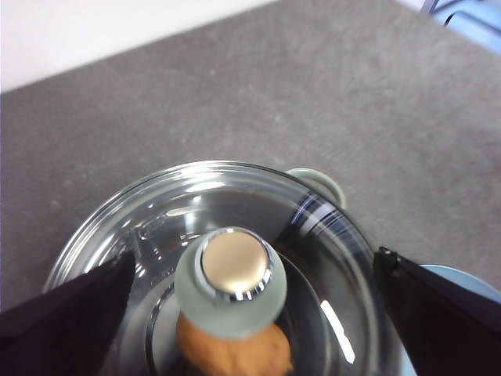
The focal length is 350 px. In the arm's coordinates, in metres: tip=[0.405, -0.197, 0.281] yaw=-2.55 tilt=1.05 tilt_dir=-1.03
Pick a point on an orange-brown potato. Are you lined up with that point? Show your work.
Orange-brown potato: pixel (261, 354)
Spot straight below the gripper: (242, 341)
Error right in the picture ≈ 0.017 m
Error up in the picture ≈ 0.009 m, ignoring height (the point only appears below the landing spot because of the viewpoint)
Picture right, in the arm's axes = (cos(yaw), sin(yaw)) = (cos(-2.55), sin(-2.55)) = (-0.830, -0.558)
Picture up, in the arm's axes = (-sin(yaw), cos(yaw)) = (0.558, -0.830)
Move = error right × picture right + error up × picture up = 0.017 × (-0.830, -0.558) + 0.009 × (0.558, -0.830) = (-0.009, -0.017) m
Goal = tip + move = (0.405, -0.197) + (-0.009, -0.017) = (0.396, -0.214) m
Length of the move = √((-0.009)² + (-0.017)²) = 0.019 m
Lined up (within 0.02 m)? 0.019 < 0.02, so yes
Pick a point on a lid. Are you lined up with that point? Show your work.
Lid: pixel (333, 321)
Spot straight below the gripper: (242, 341)
Error right in the picture ≈ 0.084 m
Error up in the picture ≈ 0.046 m
Picture right, in the arm's axes = (cos(yaw), sin(yaw)) = (cos(-2.55), sin(-2.55)) = (-0.830, -0.558)
Picture up, in the arm's axes = (-sin(yaw), cos(yaw)) = (0.558, -0.830)
Move = error right × picture right + error up × picture up = 0.084 × (-0.830, -0.558) + 0.046 × (0.558, -0.830) = (-0.044, -0.085) m
Goal = tip + move = (0.405, -0.197) + (-0.044, -0.085) = (0.361, -0.282) m
Length of the move = √((-0.044)² + (-0.085)²) = 0.096 m
Lined up (within 0.02 m)? 0.096 ≥ 0.02, so no
